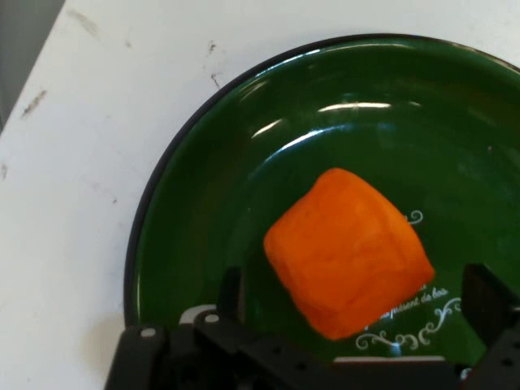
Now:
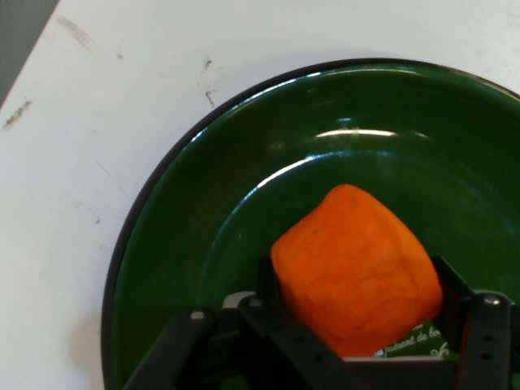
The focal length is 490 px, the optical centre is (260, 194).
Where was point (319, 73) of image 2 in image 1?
[318, 50]
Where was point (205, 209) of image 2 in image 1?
[215, 185]
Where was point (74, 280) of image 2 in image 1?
[95, 257]
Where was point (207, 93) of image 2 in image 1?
[212, 76]
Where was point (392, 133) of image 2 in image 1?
[391, 105]
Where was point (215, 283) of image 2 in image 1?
[227, 254]
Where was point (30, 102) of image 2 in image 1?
[46, 91]
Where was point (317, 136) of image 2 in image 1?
[319, 110]
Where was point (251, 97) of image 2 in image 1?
[254, 75]
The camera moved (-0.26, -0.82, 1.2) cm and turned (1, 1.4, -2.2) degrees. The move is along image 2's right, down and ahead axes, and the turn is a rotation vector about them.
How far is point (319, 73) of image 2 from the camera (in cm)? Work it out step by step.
Match in image 1: (318, 50)
Lens distortion: small
With the camera's turn undone = (318, 50) rotated by (-1, -1.4, 2.2) degrees = (311, 62)
Shift in y = 62 − 73 = -11 px
Pixels from centre = 62 − 194 = -132 px
Depth = (focal length × move down − pixels from centre × move ahead) / shift = (490 × (-0.82) − (-132) × 1.2) / (-11) = (-401.8 − (-158.4)) / (-11) = -243.4 / (-11) = 22.1 cm
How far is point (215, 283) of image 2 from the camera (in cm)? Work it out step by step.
Match in image 1: (227, 254)
Lens distortion: small
With the camera's turn undone = (227, 254) rotated by (-1, -1.4, 2.2) degrees = (212, 261)
Shift in y = 261 − 283 = -22 px
Pixels from centre = 261 − 194 = 67 px
Depth = (focal length × move down − pixels from centre × move ahead) / shift = (490 × (-0.82) − 67 × 1.2) / (-22) = (-401.8 − 80.4) / (-22) = -482.2 / (-22) = 21.9 cm
